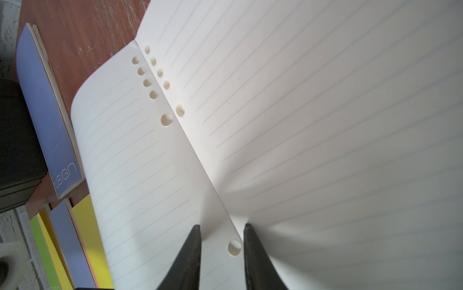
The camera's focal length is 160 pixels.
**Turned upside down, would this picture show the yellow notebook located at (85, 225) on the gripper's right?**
yes

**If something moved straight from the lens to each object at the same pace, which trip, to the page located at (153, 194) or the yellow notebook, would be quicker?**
the page

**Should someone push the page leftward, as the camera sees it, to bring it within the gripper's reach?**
no

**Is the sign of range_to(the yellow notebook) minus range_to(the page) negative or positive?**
positive

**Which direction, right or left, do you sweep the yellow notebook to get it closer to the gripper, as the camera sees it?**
right

